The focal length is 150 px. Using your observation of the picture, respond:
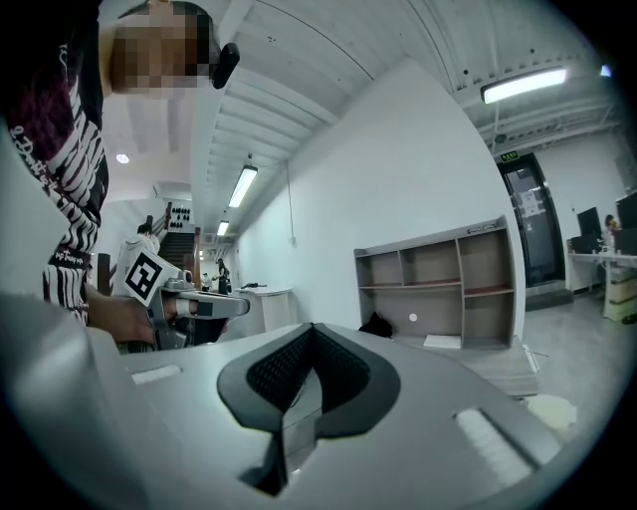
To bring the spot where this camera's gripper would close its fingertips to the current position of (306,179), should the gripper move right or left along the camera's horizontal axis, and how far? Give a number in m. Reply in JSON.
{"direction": "left", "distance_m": 0.131}

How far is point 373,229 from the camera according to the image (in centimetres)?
104.2

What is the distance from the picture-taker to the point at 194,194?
2.14 meters

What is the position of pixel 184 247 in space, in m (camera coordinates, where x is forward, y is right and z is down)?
(4.153, -4.537, -0.169)

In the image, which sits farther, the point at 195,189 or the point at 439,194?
the point at 195,189

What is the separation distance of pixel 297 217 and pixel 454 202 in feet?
5.12

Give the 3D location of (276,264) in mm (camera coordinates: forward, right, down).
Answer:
(2283, -644, 186)

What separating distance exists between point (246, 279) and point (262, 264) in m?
1.43

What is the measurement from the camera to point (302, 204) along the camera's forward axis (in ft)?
5.72

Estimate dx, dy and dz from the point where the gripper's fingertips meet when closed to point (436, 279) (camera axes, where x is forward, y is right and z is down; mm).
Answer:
(608, 678, 99)

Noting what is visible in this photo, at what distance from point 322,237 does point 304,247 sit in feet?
1.10

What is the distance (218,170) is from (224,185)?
439mm

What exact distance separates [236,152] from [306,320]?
7.929 feet

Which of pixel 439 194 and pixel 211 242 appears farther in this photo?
pixel 211 242

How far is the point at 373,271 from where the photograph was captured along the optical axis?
1.03 meters

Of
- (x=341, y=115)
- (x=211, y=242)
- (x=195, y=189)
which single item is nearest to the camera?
(x=341, y=115)

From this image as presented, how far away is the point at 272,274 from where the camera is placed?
7.919ft

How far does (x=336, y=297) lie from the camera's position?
1330 millimetres

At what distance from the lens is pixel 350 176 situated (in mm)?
1184

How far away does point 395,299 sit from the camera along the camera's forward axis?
2.963 feet

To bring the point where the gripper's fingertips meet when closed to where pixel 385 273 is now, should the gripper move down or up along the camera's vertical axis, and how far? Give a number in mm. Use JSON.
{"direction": "down", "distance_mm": 89}

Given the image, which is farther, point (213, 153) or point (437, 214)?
point (213, 153)

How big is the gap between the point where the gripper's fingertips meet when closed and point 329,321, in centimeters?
143.5

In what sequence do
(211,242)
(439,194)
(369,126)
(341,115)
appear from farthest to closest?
(211,242), (341,115), (369,126), (439,194)

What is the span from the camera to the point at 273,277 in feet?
7.80

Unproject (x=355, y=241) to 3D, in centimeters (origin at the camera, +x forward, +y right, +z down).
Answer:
(116.9, 30.2, -8.7)

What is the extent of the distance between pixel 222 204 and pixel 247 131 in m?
2.10
